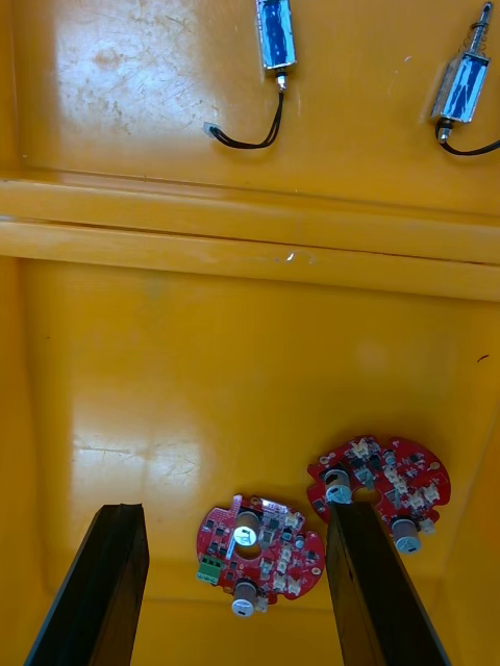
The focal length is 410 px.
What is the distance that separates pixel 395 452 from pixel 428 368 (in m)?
0.057

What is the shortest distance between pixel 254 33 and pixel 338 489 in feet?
0.857

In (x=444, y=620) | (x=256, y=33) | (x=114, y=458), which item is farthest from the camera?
(x=444, y=620)

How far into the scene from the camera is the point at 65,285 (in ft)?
0.787

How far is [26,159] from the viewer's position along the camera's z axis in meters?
0.219

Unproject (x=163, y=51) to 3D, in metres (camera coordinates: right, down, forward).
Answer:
(-0.039, -0.137, 0.204)

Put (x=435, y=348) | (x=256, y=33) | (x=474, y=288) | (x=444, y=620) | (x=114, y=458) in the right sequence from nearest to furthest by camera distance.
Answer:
1. (x=474, y=288)
2. (x=256, y=33)
3. (x=435, y=348)
4. (x=114, y=458)
5. (x=444, y=620)

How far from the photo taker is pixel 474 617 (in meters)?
0.273

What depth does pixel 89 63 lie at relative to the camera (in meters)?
0.206

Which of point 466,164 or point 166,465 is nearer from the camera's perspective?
point 466,164

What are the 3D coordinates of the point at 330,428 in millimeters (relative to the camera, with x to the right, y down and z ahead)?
(59, 69, 268)

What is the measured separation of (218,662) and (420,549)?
0.572ft

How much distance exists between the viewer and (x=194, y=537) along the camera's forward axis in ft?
0.979

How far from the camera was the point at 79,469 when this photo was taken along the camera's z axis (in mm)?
281

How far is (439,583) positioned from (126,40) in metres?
0.411

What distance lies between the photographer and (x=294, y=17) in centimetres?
19.8

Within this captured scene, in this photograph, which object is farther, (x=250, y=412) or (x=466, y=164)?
(x=250, y=412)

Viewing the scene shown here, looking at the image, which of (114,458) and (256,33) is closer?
(256,33)

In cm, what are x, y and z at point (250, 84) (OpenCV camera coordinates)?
(0.5, -12.2, 20.8)

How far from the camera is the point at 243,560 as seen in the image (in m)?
0.292

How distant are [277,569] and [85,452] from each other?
0.517ft

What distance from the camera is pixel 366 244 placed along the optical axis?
168 millimetres

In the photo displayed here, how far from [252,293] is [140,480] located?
0.504ft
